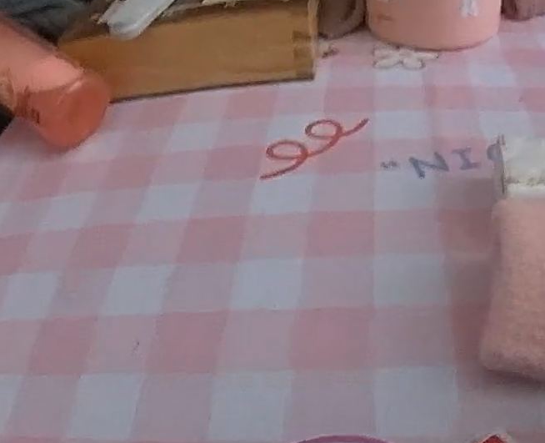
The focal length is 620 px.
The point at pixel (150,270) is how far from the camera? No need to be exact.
about 247 millimeters
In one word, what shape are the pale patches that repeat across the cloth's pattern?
Squares
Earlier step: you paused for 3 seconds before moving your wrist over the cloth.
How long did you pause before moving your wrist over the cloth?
I paused for 3 seconds.
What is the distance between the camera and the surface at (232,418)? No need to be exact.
about 190 millimeters
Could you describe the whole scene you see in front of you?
I see a surface covered with a pink and white checked cloth that has a red curly squiggle and some dark lettering printed on it. Along the top are a wooden box-like object, a reddish translucent item on the left and part of a pink container. A fuzzy pink item with a white top sits at the right edge.
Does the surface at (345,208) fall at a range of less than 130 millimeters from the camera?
no
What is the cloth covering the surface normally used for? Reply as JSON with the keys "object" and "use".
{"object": "tablecloth", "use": "covering and protecting a table"}
